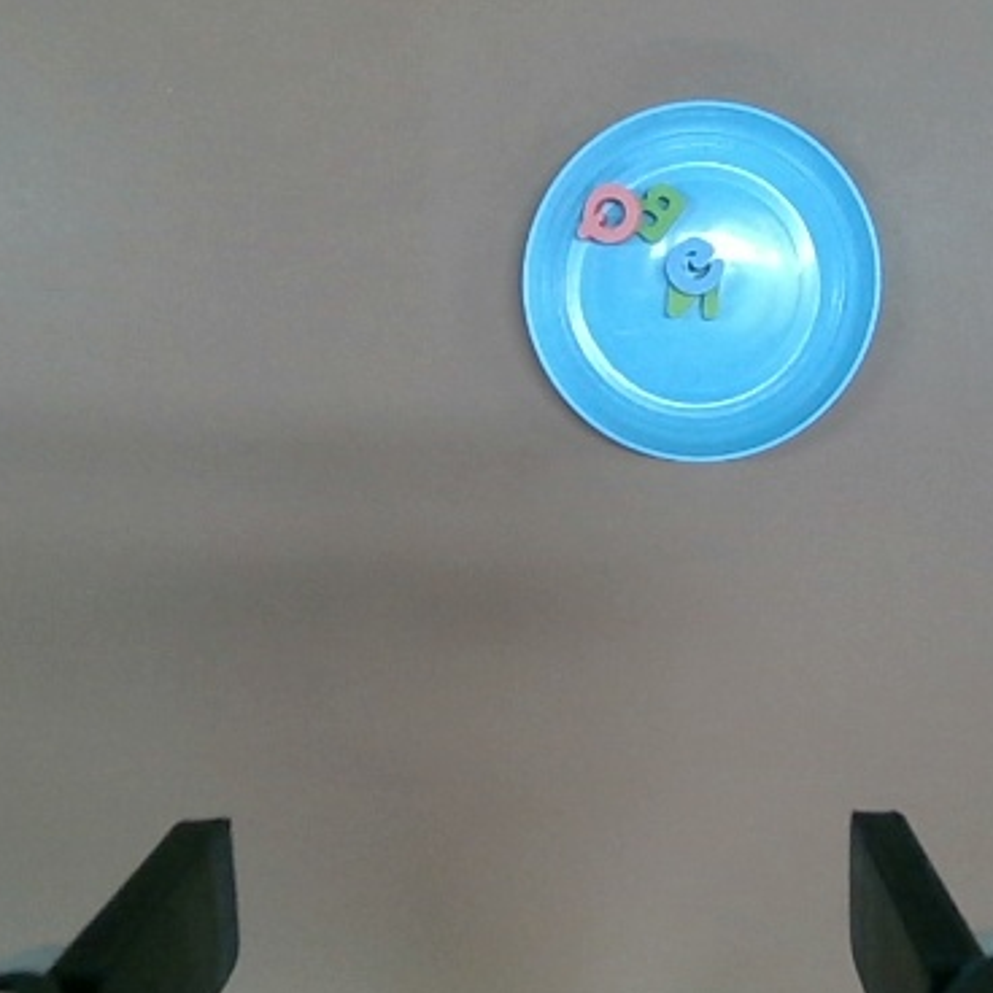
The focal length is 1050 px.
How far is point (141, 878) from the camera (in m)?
0.129
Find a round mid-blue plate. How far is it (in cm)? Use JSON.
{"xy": [702, 252], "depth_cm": 58.8}
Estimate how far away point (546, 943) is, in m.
0.652
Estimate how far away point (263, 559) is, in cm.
62.9
